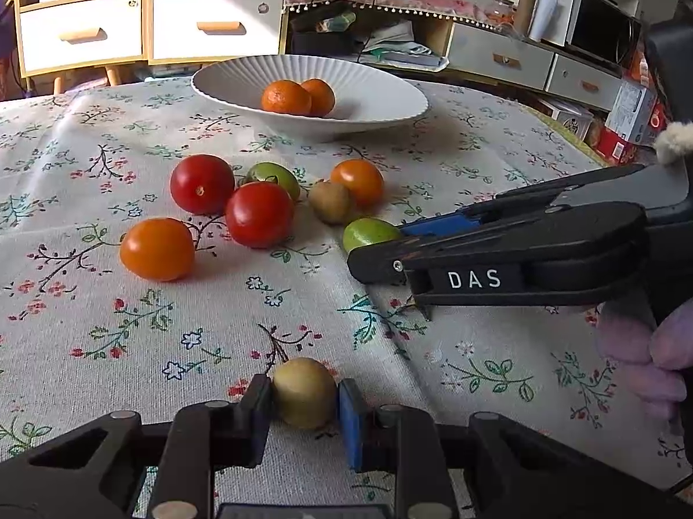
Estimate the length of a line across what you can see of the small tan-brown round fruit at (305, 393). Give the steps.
Real size: about 2.6 cm
Endpoints: (299, 357), (313, 431)
Size in the image = sqrt((313 - 299)^2 + (431 - 357)^2) = 75 px
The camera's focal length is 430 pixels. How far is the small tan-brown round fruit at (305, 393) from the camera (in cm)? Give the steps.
Depth = focal length * real size / size in the image = 430 * 2.6 / 75 = 14.9 cm
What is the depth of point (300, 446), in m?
0.150
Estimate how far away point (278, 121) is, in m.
0.291
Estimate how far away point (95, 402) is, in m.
0.153
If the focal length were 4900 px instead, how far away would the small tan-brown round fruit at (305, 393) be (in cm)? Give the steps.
Depth = focal length * real size / size in the image = 4900 * 2.6 / 75 = 169.9 cm
